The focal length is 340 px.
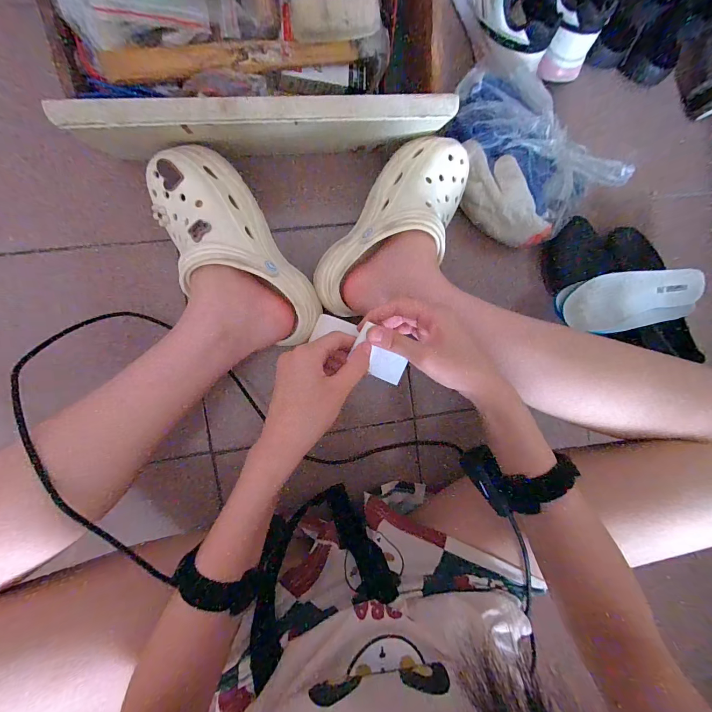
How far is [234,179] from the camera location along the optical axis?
39.5cm

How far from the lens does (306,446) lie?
0.279m

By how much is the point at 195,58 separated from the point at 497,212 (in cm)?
39.2

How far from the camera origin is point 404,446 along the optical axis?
0.524 metres

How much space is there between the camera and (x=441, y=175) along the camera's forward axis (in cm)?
41.2

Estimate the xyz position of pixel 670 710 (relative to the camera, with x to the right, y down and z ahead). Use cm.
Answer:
(21.4, 24.1, 22.8)

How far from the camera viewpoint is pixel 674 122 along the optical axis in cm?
61.4

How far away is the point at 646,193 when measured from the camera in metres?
0.713

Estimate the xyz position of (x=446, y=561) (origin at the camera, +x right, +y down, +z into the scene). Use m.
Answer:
(0.106, 0.239, 0.390)

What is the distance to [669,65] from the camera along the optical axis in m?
0.572

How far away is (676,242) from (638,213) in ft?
0.320

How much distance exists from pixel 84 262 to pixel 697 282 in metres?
0.948

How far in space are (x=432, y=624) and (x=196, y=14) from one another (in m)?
0.639

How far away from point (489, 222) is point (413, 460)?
36.9cm

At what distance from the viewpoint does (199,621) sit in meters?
0.275

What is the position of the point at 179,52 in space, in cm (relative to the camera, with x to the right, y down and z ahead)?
(-17.9, -30.8, 34.0)

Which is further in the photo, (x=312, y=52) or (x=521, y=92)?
(x=521, y=92)

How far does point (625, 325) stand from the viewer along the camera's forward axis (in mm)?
511

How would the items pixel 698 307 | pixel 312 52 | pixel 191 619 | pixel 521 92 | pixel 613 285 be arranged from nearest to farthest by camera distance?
pixel 191 619 < pixel 312 52 < pixel 521 92 < pixel 613 285 < pixel 698 307

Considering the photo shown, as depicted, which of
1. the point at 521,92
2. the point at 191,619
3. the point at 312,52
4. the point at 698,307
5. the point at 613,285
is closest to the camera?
the point at 191,619

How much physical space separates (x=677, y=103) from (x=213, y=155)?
79.1 cm

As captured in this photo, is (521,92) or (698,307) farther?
(698,307)
